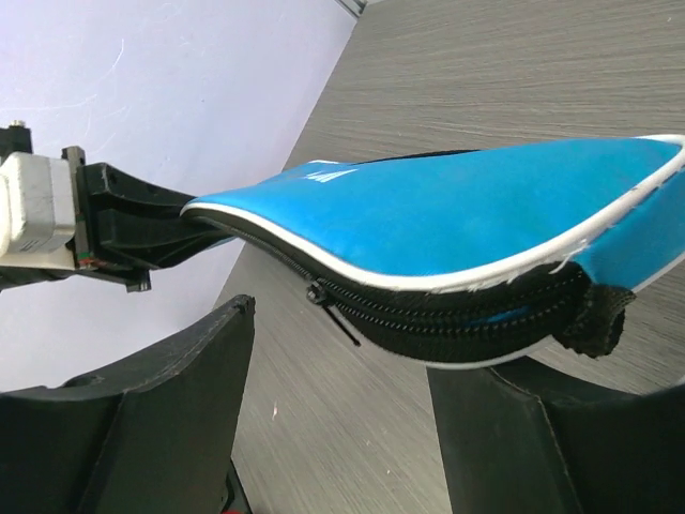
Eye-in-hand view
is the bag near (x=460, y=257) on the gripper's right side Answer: Yes.
